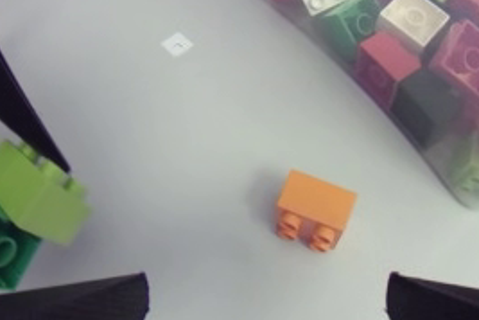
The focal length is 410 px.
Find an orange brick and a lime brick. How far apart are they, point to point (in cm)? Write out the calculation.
Orange brick: at (314, 202), depth ≈ 17.6 cm
Lime brick: at (40, 196), depth ≈ 11.6 cm
Offset across the image ≈ 9.3 cm
Depth offset = 17.6 - 11.6 = 6.0 cm
Distance = sqrt(offset across the image^2 + depth offset^2) = sqrt(9.3^2 + 6.0^2) = 11.1 cm
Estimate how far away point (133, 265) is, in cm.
19.5
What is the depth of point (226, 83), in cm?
24.2
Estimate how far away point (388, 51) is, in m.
0.184
